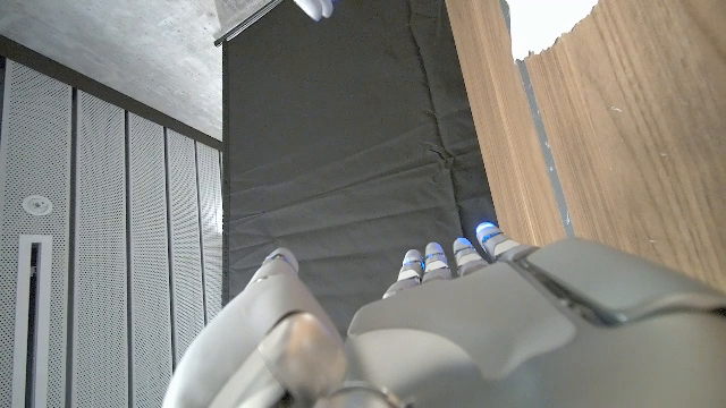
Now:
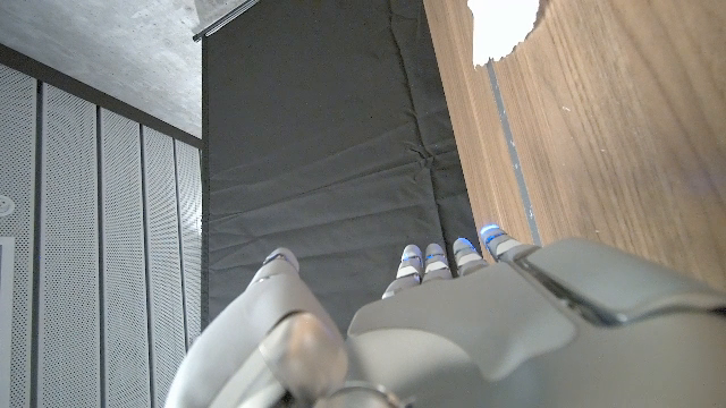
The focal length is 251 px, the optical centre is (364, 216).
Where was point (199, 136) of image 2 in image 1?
[219, 138]
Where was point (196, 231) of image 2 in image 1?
[217, 231]
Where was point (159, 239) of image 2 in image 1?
[181, 238]
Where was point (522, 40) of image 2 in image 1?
[564, 35]
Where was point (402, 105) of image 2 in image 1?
[421, 105]
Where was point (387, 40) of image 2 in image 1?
[406, 39]
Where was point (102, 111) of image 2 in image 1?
[130, 116]
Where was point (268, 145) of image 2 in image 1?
[286, 147]
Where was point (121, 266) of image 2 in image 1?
[147, 265]
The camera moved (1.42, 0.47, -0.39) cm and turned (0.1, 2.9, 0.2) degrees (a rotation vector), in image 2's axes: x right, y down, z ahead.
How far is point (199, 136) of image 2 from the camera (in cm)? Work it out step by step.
In image 1: (219, 138)
Lens distortion: small
Corrected for the turn = (219, 138) rotated by (-0.1, -2.9, -0.2) degrees = (201, 137)
Disparity in x = 201 - 199 = 2 px, too small to triangulate
Depth by eye ≈ 178.9 cm
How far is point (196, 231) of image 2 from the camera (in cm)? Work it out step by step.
In image 1: (217, 231)
Lens distortion: small
Corrected for the turn = (217, 231) rotated by (-0.1, -2.9, -0.2) degrees = (199, 232)
Disparity in x = 199 - 196 = 3 px, too small to triangulate
Depth by eye ≈ 161.0 cm
